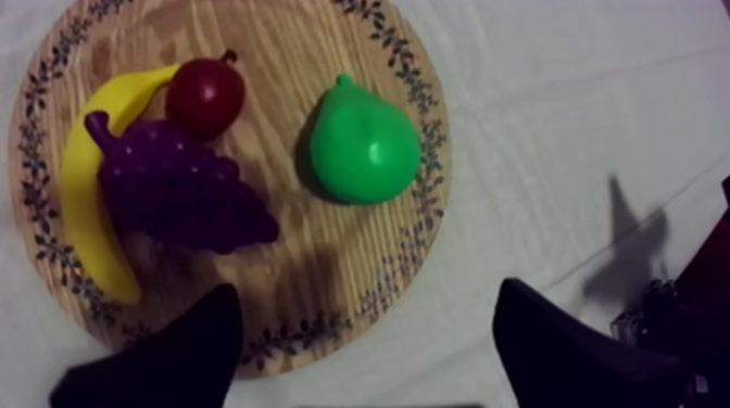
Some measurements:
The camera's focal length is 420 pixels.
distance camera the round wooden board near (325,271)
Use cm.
about 29.2 centimeters
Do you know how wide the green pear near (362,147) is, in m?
about 0.070 meters
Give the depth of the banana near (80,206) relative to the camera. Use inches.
about 8.1 inches
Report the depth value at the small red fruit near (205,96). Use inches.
about 9.0 inches
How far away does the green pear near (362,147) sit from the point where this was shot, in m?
about 0.241 meters
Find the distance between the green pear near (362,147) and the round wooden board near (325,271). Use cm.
about 9.8 centimeters
